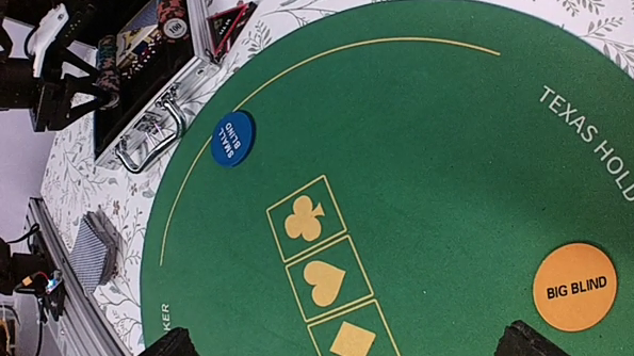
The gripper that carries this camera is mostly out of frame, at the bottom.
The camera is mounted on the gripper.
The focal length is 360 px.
Question: How far is it from the fingertips to the blue small-blind disc? Use a full sentence.
Answer: The gap between the jaw tips and the blue small-blind disc is about 0.237 meters.

